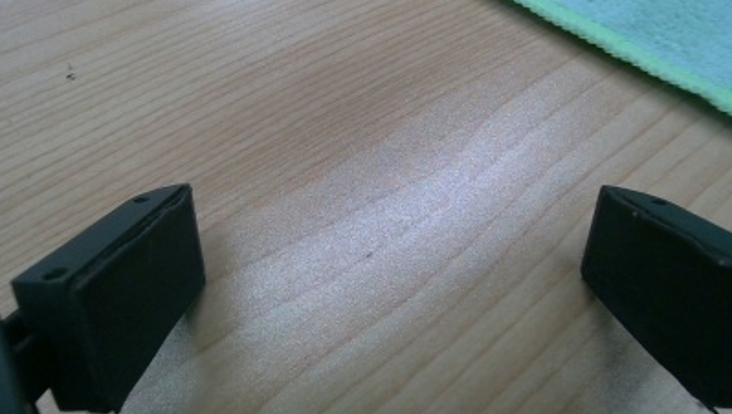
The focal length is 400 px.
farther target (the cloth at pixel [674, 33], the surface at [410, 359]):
cloth at pixel [674, 33]
